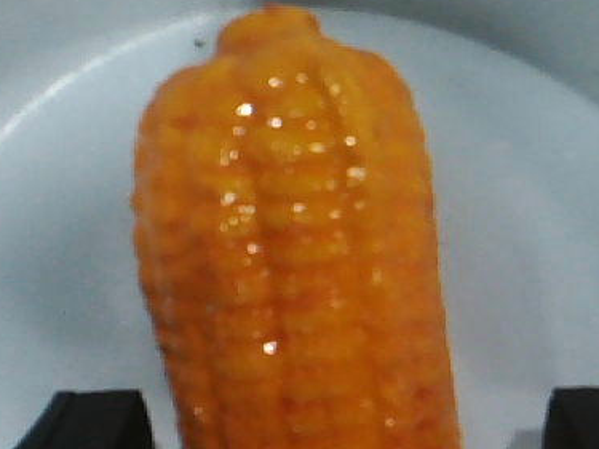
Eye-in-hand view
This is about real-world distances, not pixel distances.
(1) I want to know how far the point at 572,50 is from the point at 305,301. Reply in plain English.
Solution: That's roughly 2.7 inches.
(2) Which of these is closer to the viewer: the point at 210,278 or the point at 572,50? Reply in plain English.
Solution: The point at 210,278 is in front.
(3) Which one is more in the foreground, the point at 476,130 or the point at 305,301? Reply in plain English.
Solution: The point at 305,301, by the look of it.
